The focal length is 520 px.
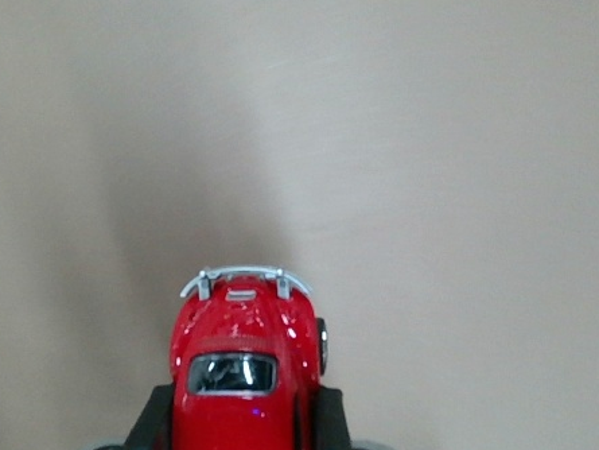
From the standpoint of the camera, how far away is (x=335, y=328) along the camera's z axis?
27.3cm

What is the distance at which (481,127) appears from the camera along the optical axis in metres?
0.271

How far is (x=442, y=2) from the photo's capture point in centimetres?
26.4

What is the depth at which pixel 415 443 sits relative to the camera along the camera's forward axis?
0.928 feet

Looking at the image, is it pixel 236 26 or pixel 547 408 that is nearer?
pixel 236 26

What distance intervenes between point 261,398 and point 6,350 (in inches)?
7.45

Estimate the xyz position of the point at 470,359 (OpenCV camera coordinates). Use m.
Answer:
(0.092, 0.072, 0.282)

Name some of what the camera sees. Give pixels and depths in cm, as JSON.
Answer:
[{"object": "red beetle toy", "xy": [242, 438], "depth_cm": 12.9}]

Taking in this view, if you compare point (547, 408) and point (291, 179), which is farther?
point (547, 408)

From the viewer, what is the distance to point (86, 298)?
0.850ft

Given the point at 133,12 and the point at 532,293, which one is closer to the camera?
the point at 133,12

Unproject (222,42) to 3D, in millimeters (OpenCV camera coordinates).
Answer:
(-38, -90, 255)

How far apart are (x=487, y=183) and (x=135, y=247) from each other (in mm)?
184

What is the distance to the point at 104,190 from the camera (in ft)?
0.838

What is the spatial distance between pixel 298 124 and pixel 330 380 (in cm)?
13.4

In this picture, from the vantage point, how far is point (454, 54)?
26.7cm

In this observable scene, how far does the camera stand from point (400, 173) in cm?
26.9

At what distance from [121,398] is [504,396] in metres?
0.205
